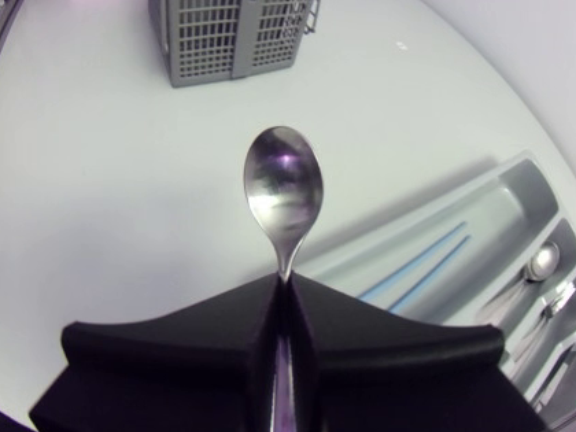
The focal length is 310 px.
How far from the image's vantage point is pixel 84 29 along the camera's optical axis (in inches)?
12.19

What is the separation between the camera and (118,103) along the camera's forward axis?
0.266 meters

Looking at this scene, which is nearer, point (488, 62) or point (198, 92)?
point (198, 92)

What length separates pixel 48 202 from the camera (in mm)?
210

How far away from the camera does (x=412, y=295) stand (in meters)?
0.241

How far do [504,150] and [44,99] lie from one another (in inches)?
23.70

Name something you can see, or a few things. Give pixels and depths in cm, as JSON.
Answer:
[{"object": "basket", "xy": [233, 15], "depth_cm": 23.9}, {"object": "organizer", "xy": [519, 188], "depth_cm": 31.2}]

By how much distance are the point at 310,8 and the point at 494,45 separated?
50.3cm

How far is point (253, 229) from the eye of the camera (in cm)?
24.2

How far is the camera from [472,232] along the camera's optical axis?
0.286 m

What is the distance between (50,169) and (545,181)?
0.527m

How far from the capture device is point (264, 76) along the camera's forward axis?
12.68 inches

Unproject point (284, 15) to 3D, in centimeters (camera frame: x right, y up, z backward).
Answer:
(-0.3, 19.7, -26.2)

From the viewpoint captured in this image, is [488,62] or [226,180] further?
[488,62]

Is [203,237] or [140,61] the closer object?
[203,237]

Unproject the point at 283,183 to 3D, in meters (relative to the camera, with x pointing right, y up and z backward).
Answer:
(-0.002, 0.011, -0.109)

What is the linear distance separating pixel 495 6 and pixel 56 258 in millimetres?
818

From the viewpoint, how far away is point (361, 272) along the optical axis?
240mm
